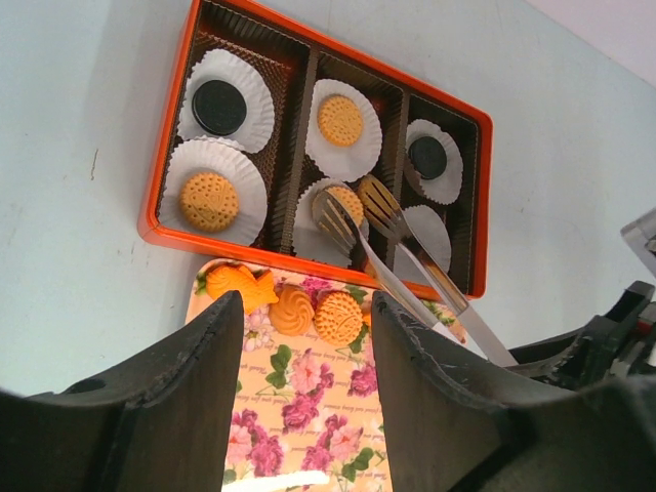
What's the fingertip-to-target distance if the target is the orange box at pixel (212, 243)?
7.1 inches away.
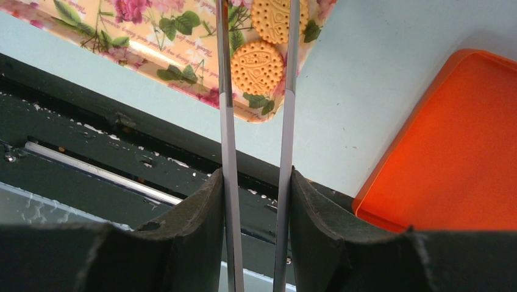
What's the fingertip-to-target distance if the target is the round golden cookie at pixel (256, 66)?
4.8 inches away.
